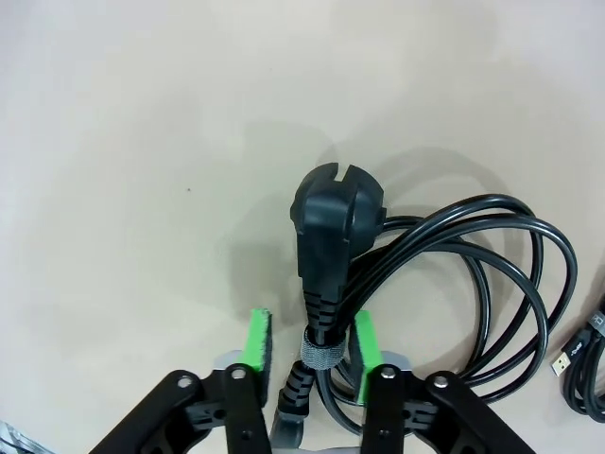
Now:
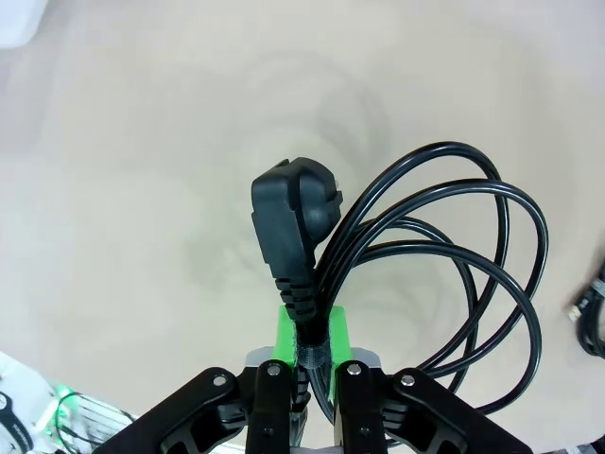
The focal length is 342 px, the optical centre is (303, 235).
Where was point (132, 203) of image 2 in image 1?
out of view
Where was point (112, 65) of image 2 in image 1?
out of view
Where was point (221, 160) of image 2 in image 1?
[46, 126]
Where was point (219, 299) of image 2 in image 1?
[52, 305]
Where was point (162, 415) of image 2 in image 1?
on the gripper
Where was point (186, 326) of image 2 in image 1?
[30, 334]
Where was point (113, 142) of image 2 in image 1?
out of view
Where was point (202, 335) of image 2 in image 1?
[45, 346]
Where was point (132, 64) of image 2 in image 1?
out of view
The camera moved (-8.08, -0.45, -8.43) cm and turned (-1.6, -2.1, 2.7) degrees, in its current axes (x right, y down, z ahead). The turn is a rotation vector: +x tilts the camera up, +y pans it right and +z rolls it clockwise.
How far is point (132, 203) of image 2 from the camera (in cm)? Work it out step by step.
Same point in image 1: out of view, so can't triangulate
Depth ≈ 23.9 cm
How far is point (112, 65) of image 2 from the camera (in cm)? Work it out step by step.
Same point in image 1: out of view, so can't triangulate
Depth ≈ 20.9 cm
